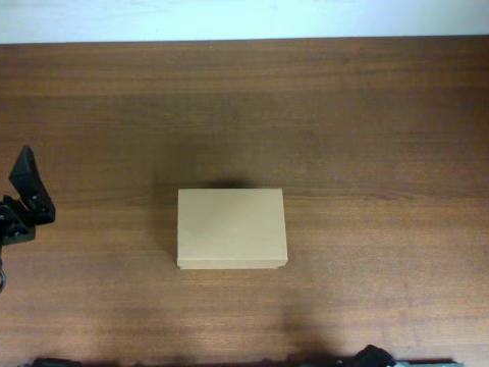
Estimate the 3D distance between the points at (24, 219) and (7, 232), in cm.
2.5
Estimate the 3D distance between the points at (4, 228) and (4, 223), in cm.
0.9
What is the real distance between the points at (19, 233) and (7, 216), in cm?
3.1
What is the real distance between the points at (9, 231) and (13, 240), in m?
0.015
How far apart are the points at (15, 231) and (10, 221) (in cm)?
1.8
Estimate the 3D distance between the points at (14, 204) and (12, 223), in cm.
2.4
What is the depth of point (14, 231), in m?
0.472
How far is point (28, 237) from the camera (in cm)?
48.2
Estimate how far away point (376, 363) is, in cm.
68.7
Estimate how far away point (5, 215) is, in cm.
45.0
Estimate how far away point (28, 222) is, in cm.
47.2
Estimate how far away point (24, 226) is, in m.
0.468
